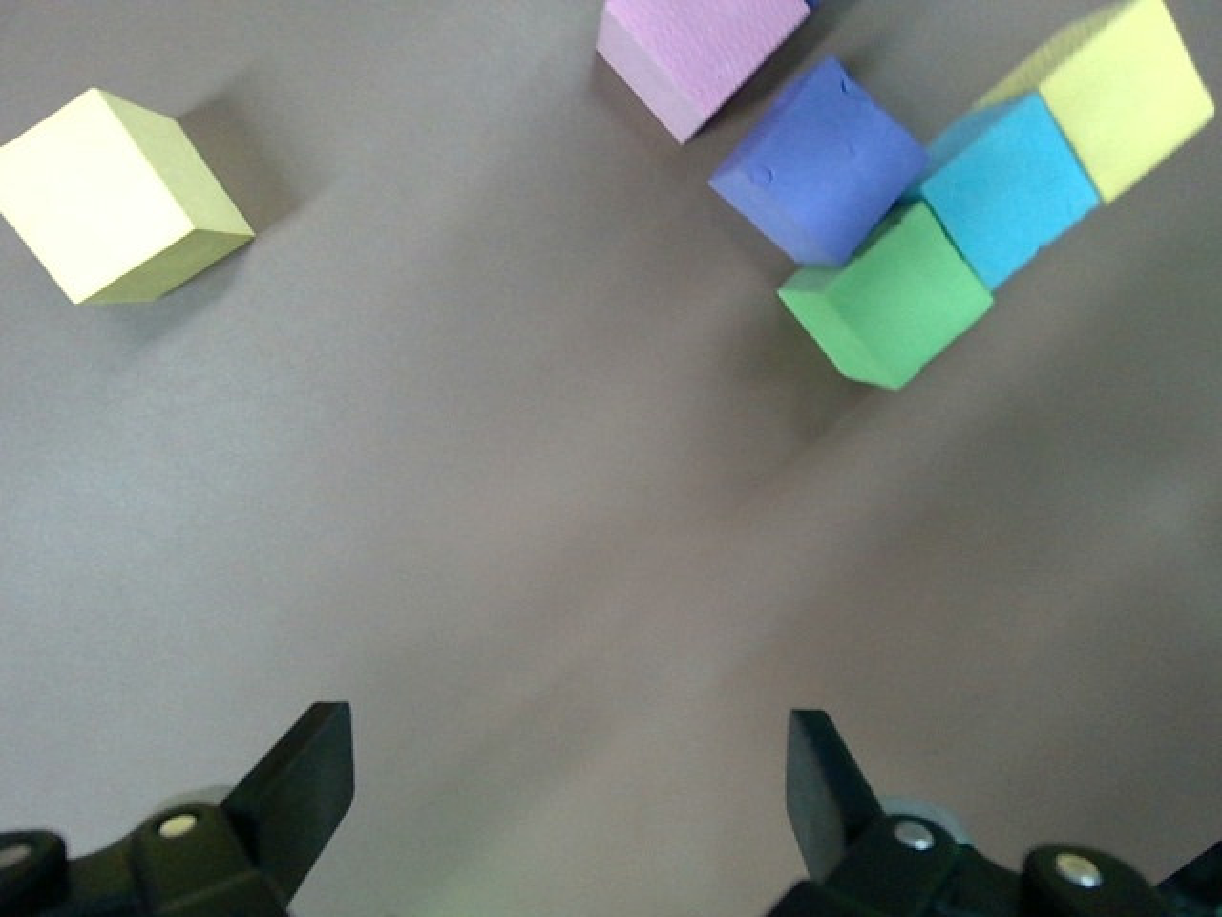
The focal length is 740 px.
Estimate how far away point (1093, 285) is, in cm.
39.6
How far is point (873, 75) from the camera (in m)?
0.360
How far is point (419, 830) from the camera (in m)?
0.452
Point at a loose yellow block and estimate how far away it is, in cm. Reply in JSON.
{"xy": [115, 191], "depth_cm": 28.8}
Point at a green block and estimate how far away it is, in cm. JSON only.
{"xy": [888, 298], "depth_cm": 32.9}
